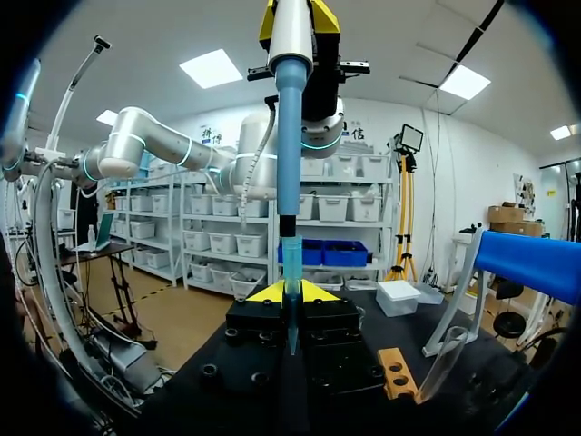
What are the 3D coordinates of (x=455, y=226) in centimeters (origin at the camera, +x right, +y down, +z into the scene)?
(232.5, 20.6, 203.8)

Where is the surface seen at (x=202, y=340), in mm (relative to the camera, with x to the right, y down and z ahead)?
(-731, 1021, 1149)

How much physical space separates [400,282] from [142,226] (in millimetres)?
3193

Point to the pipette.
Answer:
[288, 137]

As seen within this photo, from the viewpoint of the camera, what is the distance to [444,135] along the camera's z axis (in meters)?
2.055

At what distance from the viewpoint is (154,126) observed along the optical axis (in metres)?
0.381

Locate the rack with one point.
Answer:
(396, 372)

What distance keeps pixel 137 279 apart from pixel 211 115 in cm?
275.8

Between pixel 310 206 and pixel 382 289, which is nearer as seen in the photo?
pixel 382 289

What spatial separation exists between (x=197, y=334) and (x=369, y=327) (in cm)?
147.4

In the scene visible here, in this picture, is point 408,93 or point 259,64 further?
point 408,93

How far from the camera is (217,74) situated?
1.675 m

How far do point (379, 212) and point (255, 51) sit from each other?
226.3 cm

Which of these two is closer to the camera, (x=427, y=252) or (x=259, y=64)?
(x=259, y=64)

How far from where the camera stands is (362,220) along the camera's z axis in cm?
169.4

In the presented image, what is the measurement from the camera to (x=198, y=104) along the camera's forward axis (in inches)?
92.96

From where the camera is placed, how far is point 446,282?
6.654ft

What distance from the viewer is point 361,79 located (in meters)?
1.804

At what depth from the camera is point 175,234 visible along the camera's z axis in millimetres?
2509
